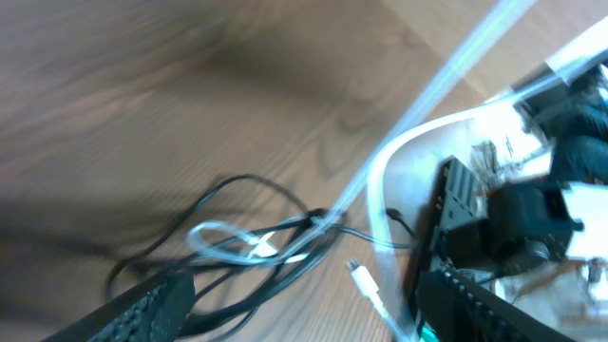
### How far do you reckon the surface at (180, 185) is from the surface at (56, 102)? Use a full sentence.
In the real scene, the surface at (180, 185) and the surface at (56, 102) are separated by 13.6 centimeters, point to point.

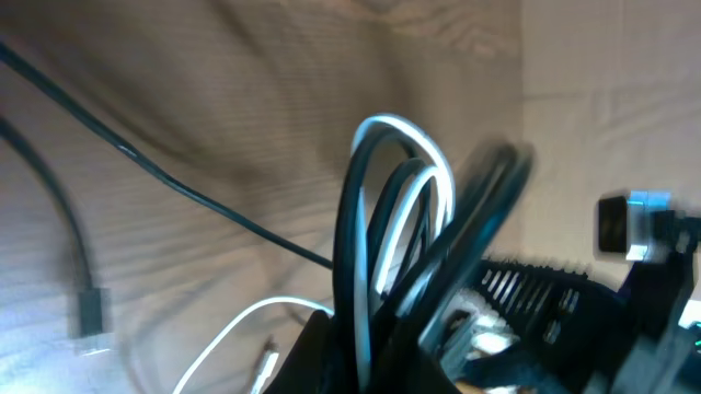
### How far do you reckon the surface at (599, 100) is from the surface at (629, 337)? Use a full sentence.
In the real scene, the surface at (599, 100) and the surface at (629, 337) are separated by 65.0 centimeters, point to point.

